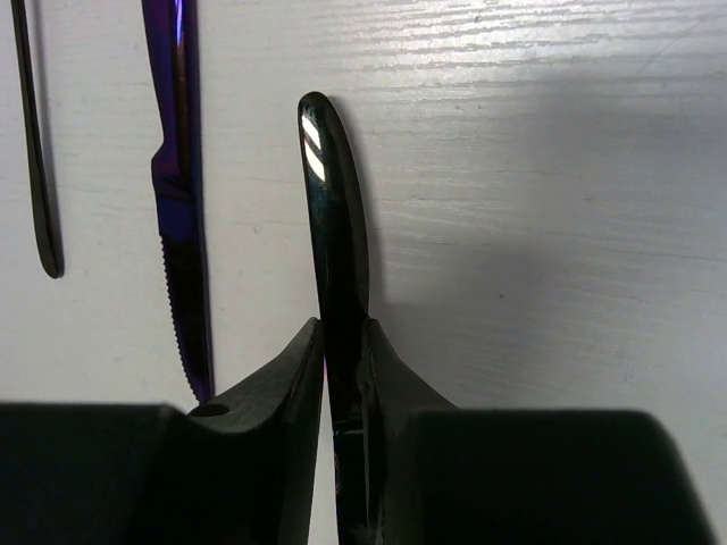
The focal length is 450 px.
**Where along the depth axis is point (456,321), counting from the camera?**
146 mm

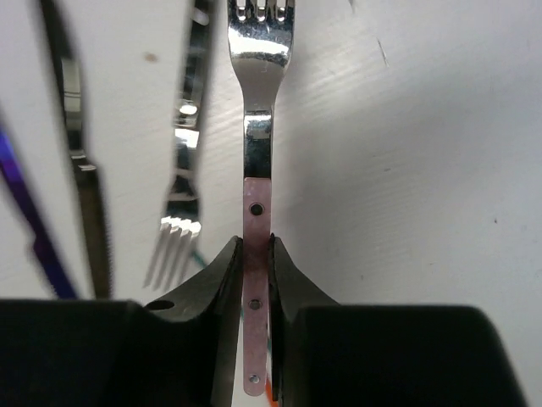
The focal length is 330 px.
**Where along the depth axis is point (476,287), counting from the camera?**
199 mm

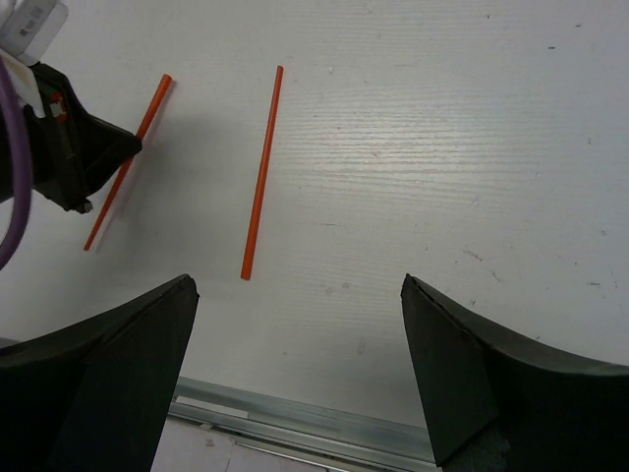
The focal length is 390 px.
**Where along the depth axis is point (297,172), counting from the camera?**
330 mm

